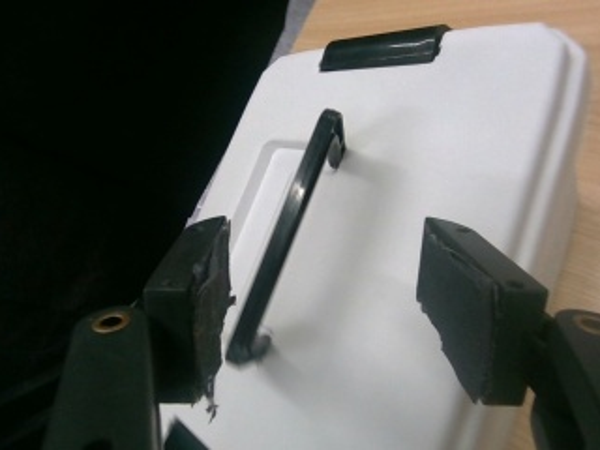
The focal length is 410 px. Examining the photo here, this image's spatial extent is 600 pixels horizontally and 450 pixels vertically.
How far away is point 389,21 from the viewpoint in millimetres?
427

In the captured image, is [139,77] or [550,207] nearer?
[550,207]

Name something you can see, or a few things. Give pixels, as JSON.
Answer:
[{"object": "handle", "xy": [287, 233]}]

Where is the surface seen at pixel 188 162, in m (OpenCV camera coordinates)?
(-0.324, -0.182, 1.171)

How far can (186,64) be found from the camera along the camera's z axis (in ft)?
3.56

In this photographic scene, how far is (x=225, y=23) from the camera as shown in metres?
1.12

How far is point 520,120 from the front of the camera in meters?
0.17

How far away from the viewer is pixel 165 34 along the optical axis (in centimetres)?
102.8

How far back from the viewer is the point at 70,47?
91.2 centimetres

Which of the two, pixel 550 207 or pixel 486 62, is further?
pixel 486 62

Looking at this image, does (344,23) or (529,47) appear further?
(344,23)

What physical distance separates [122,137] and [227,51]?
15.11 inches

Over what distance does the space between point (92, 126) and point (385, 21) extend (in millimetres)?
820

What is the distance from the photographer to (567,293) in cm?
24.9

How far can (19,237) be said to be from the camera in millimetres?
934

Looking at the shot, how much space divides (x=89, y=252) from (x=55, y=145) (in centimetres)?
28.2

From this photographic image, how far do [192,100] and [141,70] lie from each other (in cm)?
15.4

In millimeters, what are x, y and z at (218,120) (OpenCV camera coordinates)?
(-241, -306, 1193)
